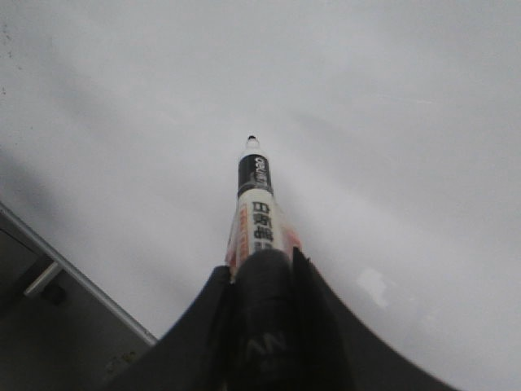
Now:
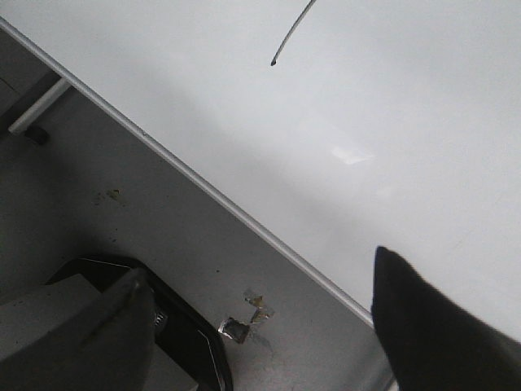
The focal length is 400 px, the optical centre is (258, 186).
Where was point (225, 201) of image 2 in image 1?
out of view
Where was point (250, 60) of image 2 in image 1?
hidden
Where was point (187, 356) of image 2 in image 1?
out of view
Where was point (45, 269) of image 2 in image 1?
out of view
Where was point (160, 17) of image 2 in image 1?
[162, 215]
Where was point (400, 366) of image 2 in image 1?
on the gripper
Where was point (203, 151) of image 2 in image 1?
hidden
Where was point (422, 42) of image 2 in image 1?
[486, 259]
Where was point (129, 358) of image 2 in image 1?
on the gripper
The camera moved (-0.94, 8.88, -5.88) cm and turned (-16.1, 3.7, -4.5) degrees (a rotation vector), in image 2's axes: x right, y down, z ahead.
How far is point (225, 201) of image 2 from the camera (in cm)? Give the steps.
Match in image 1: out of view, so can't triangulate
Depth by eye ≈ 49.8 cm
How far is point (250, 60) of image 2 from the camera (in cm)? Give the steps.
Match in image 1: hidden, so can't triangulate
Depth by eye ≈ 37.9 cm
